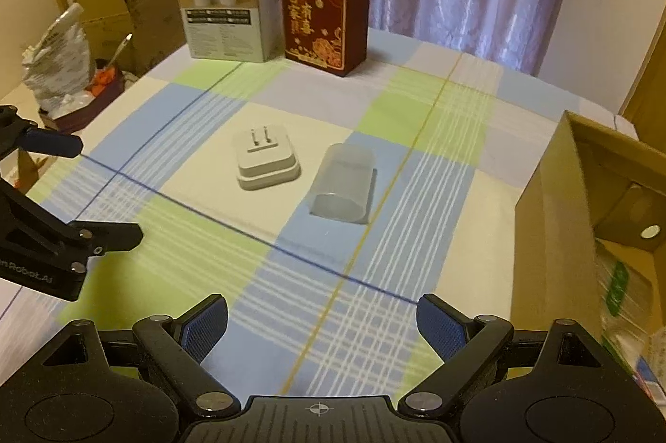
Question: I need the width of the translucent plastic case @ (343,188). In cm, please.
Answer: Something like 5.8 cm.

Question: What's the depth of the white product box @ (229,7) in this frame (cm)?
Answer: Roughly 43.0 cm.

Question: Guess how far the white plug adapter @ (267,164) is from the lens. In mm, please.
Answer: The camera is 339 mm from the white plug adapter @ (267,164).

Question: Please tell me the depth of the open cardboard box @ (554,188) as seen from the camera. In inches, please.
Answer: Roughly 9.1 in from the viewpoint.

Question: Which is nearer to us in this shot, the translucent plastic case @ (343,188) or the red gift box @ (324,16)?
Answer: The translucent plastic case is closest.

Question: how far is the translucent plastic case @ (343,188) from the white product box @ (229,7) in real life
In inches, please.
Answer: 12.4 in

